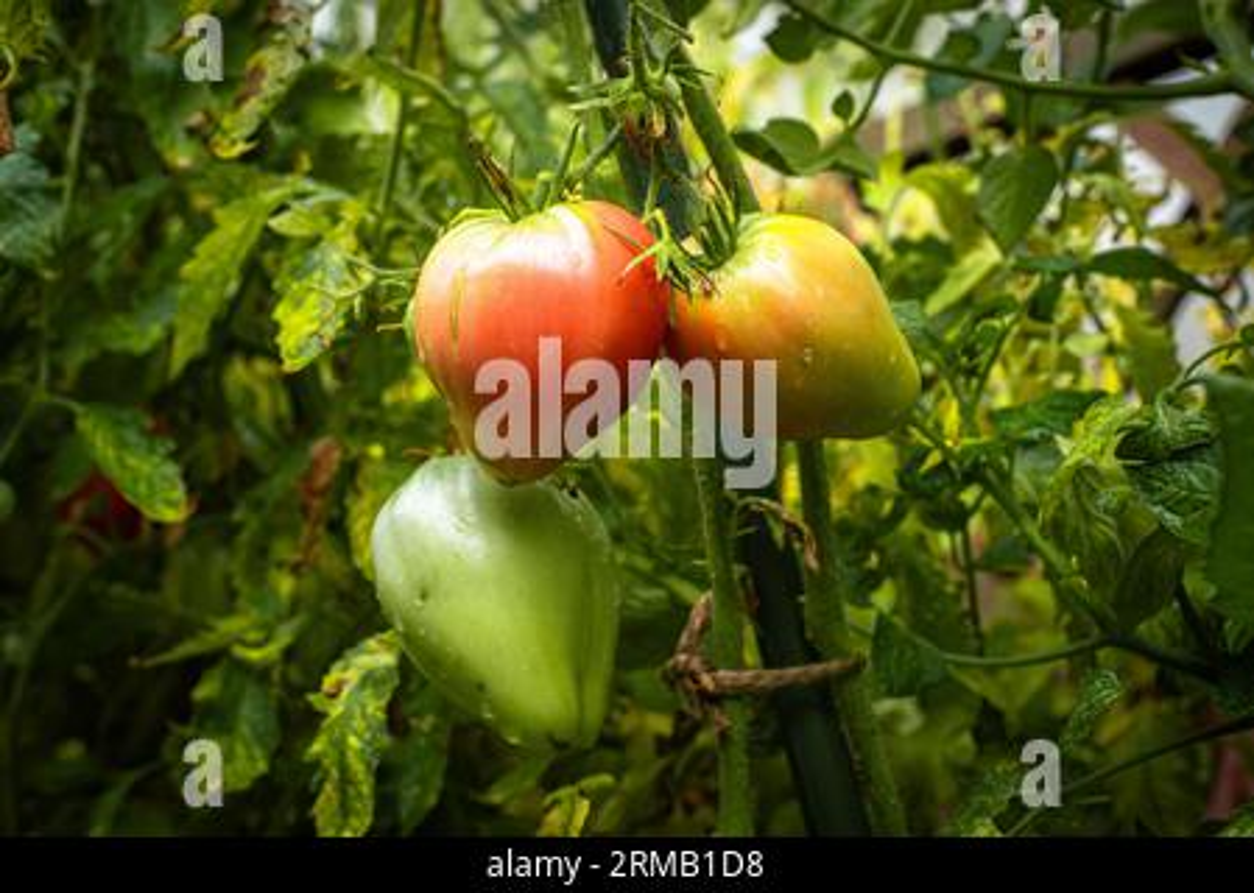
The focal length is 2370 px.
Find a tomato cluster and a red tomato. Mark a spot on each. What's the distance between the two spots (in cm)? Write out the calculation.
Tomato cluster: pixel (546, 542), depth ≈ 70.7 cm
Red tomato: pixel (534, 305), depth ≈ 64.2 cm
Gap across the image ≈ 6.7 cm
Depth gap = 70.7 − 64.2 = 6.5 cm
Distance = √(gap across the image² + depth gap²) = √(6.7² + 6.5²) = 9.3 cm
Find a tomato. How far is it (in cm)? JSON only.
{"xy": [501, 598], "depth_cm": 69.5}
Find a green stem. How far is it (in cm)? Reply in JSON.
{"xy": [842, 646], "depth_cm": 78.0}
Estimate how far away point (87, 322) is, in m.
1.04
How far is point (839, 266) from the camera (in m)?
0.67
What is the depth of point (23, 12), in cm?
79.2
